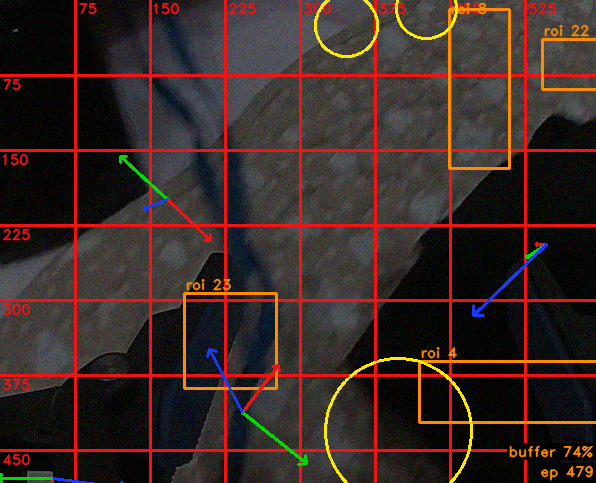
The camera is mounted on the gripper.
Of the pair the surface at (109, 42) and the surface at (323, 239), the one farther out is the surface at (109, 42).
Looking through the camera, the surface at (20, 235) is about eighteen centimetres away.
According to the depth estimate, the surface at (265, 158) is twenty centimetres from the camera.
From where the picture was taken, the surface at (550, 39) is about twenty-four centimetres away.
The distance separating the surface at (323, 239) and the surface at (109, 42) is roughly fourteen centimetres.
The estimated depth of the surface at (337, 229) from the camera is nineteen centimetres.
